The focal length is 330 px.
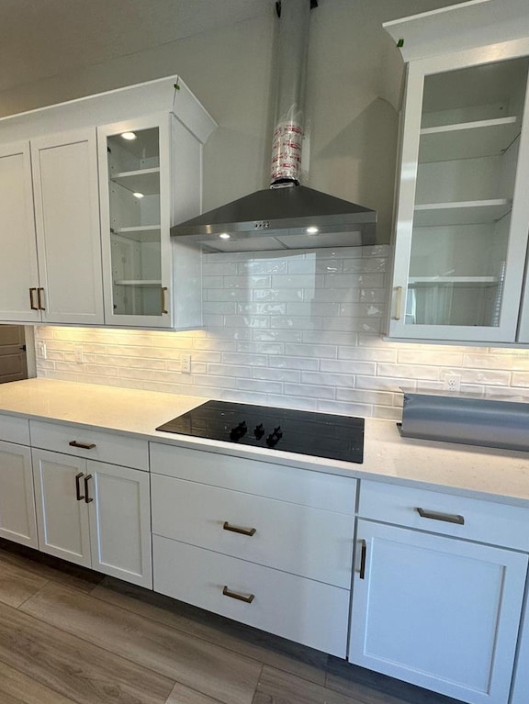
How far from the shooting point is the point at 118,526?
157cm

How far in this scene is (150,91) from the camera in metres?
1.54

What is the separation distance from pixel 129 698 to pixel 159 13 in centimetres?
307

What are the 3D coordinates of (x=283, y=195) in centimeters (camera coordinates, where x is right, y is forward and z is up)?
(8, 135, 64)

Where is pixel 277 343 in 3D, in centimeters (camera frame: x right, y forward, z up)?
(7, 182, 5)

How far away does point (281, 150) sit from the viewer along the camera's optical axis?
1.48 meters

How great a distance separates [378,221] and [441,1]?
3.04 feet

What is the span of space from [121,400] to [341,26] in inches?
87.2

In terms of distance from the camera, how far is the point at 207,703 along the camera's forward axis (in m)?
1.22

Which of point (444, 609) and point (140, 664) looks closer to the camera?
point (444, 609)

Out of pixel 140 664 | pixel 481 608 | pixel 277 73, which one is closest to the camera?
pixel 481 608

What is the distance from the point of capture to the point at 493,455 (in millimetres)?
1284

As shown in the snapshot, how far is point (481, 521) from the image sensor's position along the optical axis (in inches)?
40.8

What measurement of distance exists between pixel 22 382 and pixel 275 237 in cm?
209

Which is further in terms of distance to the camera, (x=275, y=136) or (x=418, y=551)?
(x=275, y=136)

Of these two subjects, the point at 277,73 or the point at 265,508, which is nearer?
the point at 265,508

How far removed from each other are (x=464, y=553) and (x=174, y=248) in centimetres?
171

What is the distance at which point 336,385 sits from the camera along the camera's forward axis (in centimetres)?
173

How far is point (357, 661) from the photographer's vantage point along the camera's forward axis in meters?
1.23

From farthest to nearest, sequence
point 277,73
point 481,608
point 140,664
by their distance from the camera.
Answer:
1. point 277,73
2. point 140,664
3. point 481,608

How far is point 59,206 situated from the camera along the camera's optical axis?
1.82m

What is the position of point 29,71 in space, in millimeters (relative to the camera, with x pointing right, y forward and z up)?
(-1495, 2110, 1788)

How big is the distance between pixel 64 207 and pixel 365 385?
1.88 meters
